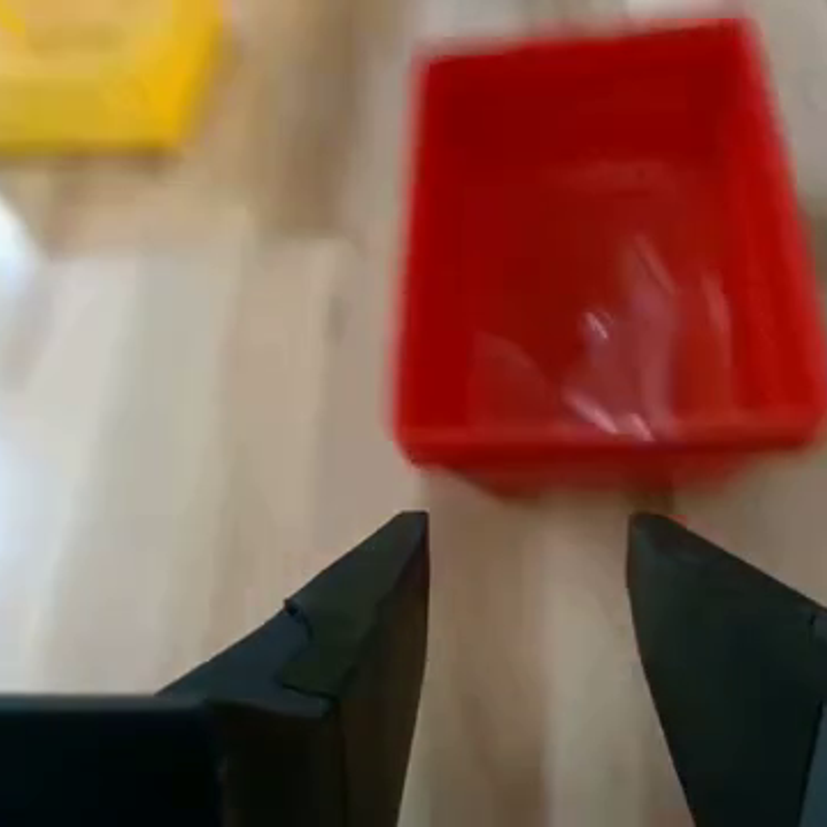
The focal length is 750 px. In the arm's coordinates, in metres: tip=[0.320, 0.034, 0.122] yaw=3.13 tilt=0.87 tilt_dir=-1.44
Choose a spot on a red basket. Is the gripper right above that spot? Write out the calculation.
Red basket: pixel (605, 242)
Going straight down, the gripper lands at: (584, 707)
Offset right in the picture ≈ 0.022 m
Offset up in the picture ≈ 0.178 m
Picture right, in the arm's axes = (cos(yaw), sin(yaw)) = (cos(3.13), sin(3.13)) = (-1.000, 0.012)
Picture up, in the arm's axes = (-sin(yaw), cos(yaw)) = (-0.012, -1.000)
Move = offset right × picture right + offset up × picture up = 0.022 × (-1.000, 0.012) + 0.178 × (-0.012, -1.000) = (-0.024, -0.178) m
New position = tip + move = (0.320, 0.034) + (-0.024, -0.178) = (0.296, -0.144) m
Length of the move = √((-0.024)² + (-0.178)²) = 0.180 m
Lined up (within 0.02 m)? 0.180 ≥ 0.02, so no
